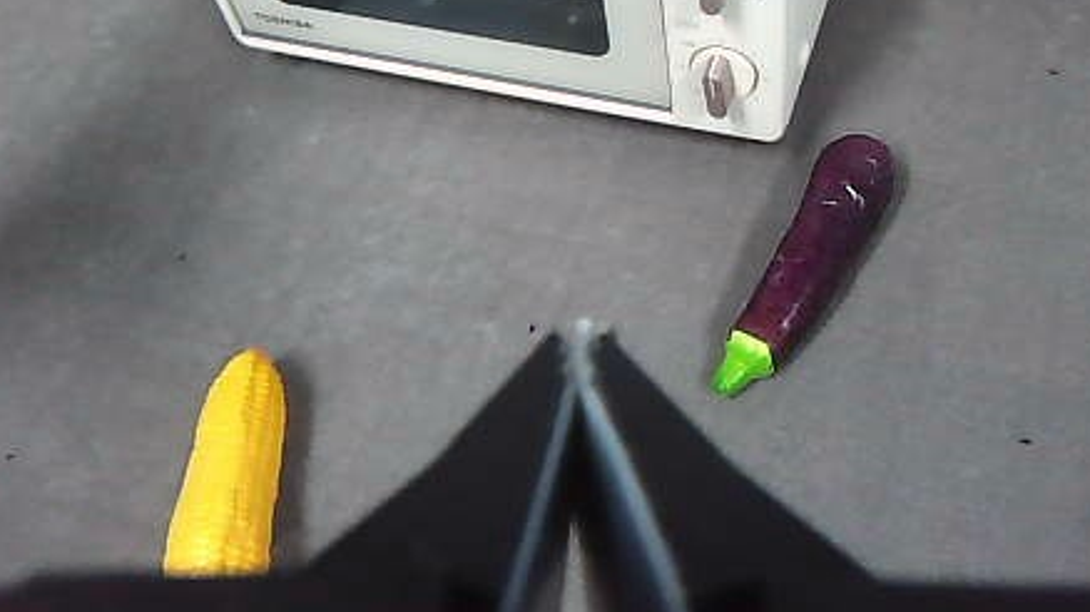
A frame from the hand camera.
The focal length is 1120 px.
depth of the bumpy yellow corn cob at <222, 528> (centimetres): 49.8
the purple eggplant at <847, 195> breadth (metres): 0.037
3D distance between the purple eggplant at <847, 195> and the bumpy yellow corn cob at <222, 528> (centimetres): 34.0
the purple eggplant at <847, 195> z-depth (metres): 0.582
